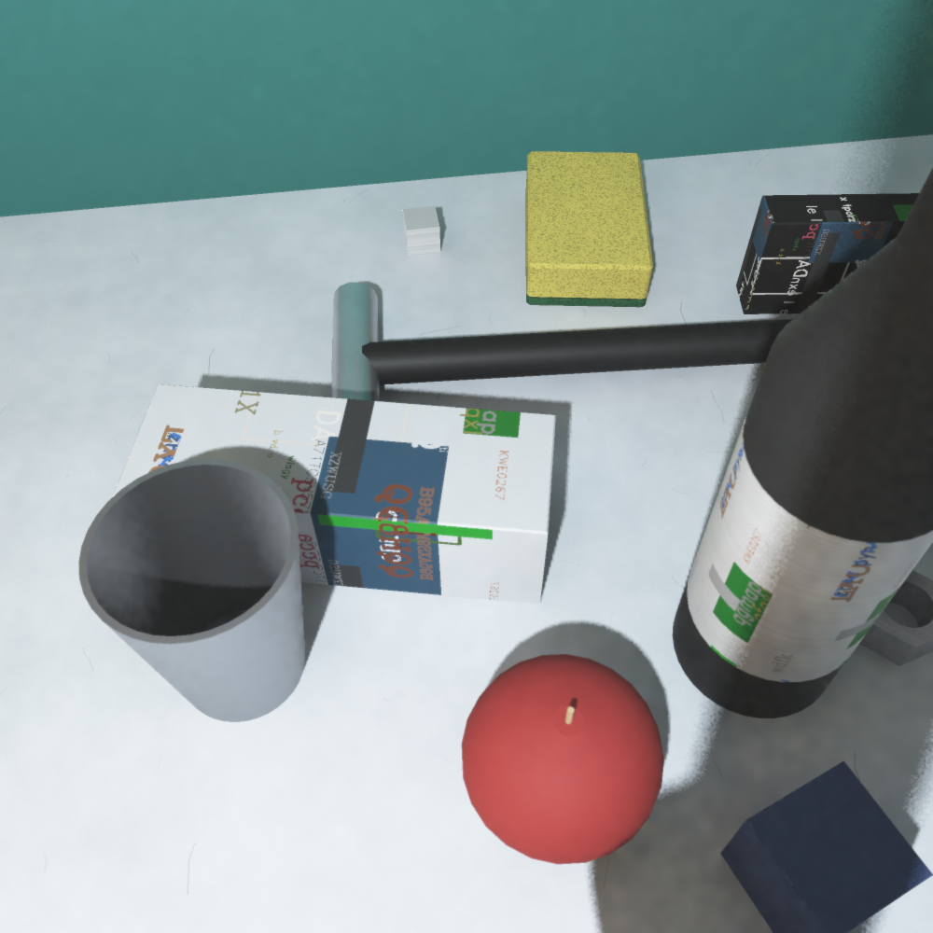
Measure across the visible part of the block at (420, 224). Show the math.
Physical size: about 3.0 cm
Opposite edges: (419, 207), (424, 253)
Size in the image = sqrt((424 - 419)^2 + (253 - 207)^2) = 46 px
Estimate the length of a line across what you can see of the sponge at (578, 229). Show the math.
Physical size: about 7.5 cm
Opposite edges: (526, 229), (647, 229)
Size in the image = 647 - 526 = 121 px
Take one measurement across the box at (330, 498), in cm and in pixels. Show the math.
Physical size: about 9.2 cm
Opposite edges: (323, 584), (340, 398)
Size in the image = sqrt((340 - 323)^2 + (584 - 398)^2) = 187 px
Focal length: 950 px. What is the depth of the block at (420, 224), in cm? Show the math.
Depth = focal length * physical size / size in the image = 950 * 3.0 / 46 = 62.0 cm
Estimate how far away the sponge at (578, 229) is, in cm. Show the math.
Depth = focal length * physical size / size in the image = 950 * 7.5 / 121 = 58.9 cm
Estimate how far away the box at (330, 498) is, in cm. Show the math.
Depth = focal length * physical size / size in the image = 950 * 9.2 / 187 = 46.7 cm
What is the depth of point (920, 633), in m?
0.433
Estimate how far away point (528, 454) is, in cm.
44.0
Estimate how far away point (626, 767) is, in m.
0.349
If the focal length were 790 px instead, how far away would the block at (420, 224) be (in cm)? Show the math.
Depth = focal length * physical size / size in the image = 790 * 3.0 / 46 = 51.5 cm
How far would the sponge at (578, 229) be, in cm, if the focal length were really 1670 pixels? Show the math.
Depth = focal length * physical size / size in the image = 1670 * 7.5 / 121 = 103.5 cm
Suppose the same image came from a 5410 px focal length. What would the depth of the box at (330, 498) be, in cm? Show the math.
Depth = focal length * physical size / size in the image = 5410 * 9.2 / 187 = 266.2 cm
